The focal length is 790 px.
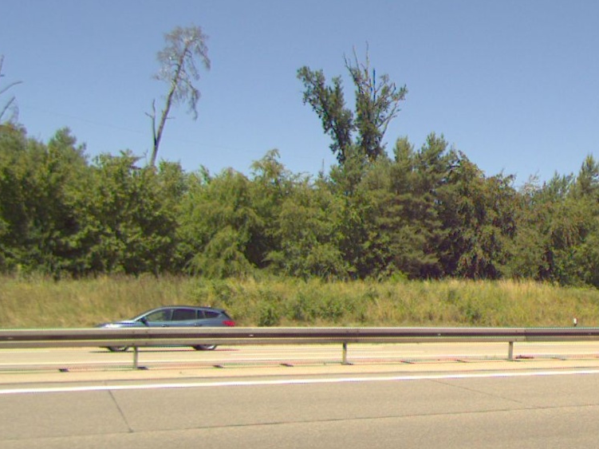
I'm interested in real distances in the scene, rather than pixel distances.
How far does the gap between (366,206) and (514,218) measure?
12542 mm

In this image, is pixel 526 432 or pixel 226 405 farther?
pixel 226 405

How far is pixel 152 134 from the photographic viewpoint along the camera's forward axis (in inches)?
3119

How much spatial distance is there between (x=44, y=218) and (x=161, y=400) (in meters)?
39.8

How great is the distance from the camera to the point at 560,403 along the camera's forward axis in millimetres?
9638

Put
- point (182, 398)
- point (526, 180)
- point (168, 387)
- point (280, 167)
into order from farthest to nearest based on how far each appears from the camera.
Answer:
1. point (526, 180)
2. point (280, 167)
3. point (168, 387)
4. point (182, 398)

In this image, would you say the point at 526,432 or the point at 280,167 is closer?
the point at 526,432

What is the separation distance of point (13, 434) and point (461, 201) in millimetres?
56253

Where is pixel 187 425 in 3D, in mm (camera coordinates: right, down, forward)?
(-1128, 2014, 8459)

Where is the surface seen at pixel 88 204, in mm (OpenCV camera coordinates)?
(-12049, -1026, 50464)

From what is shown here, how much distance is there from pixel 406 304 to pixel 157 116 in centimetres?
4513

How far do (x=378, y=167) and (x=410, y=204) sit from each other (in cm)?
590

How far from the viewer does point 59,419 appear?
888 centimetres

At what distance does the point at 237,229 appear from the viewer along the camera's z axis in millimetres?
58148

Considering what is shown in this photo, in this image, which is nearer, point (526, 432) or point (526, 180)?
point (526, 432)

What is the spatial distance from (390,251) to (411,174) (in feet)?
19.4

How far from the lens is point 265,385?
453 inches

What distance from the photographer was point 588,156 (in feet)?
225

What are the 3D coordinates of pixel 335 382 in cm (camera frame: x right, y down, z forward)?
(54, 229, 1196)

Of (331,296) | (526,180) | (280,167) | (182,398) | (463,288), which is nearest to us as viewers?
(182,398)

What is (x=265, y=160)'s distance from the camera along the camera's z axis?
189 ft

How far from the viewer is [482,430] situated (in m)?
7.84

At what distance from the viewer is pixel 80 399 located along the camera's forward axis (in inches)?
410
